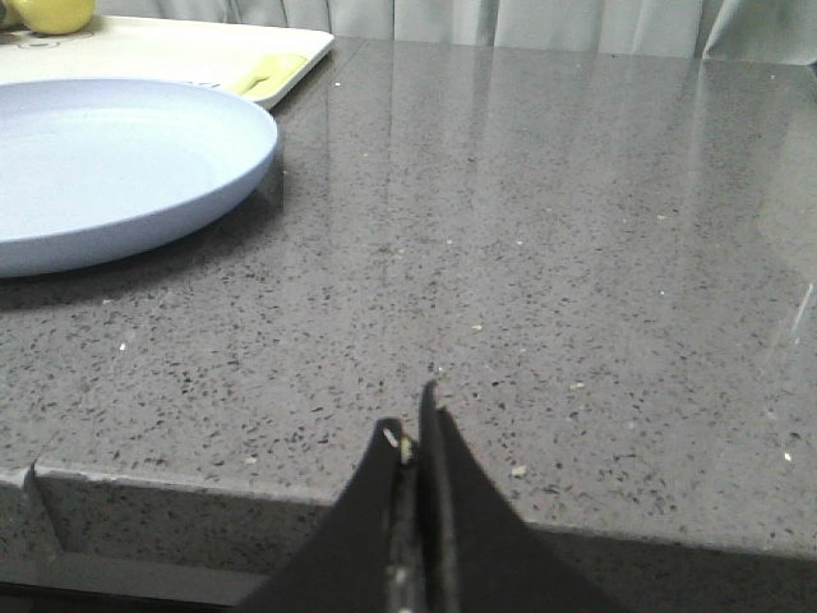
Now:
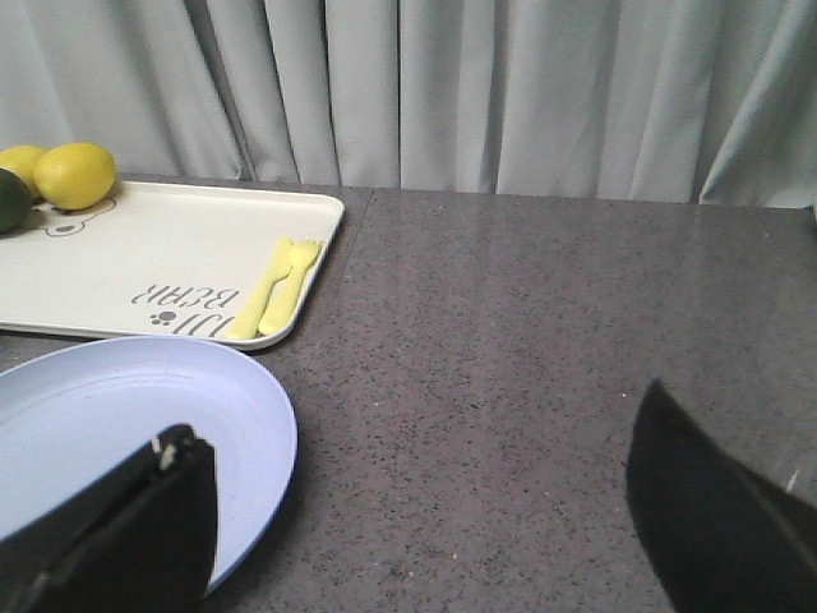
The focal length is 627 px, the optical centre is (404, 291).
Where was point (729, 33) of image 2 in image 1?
out of view
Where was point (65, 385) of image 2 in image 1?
[27, 119]
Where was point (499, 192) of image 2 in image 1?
[497, 44]
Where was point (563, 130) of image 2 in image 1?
out of view
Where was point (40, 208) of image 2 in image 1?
[15, 34]
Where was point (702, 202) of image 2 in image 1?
[706, 57]
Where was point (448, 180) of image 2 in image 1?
[444, 33]
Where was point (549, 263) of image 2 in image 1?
[550, 85]
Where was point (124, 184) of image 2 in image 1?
[103, 19]
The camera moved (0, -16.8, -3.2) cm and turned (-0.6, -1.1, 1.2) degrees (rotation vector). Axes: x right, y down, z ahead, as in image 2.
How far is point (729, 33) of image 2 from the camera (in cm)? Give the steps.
Match in image 1: out of view, so can't triangulate
Depth: about 61.0 cm
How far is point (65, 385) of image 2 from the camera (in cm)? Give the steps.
Match in image 1: (27, 119)
Lens distortion: small
Corrected for the turn = (27, 119) rotated by (0.6, 1.1, -1.2) degrees = (39, 122)
Parallax in y = 122 - 385 = -263 px
Pixels from centre = 122 - 291 = -169 px
Depth = (focal length * move down - pixels from centre * move ahead) / parallax = (627 * (-16.8) - (-169) * (-3.2)) / (-263) = (-10533.6 - 540.8) / (-263) = -11074.4 / (-263) = 42.1 cm
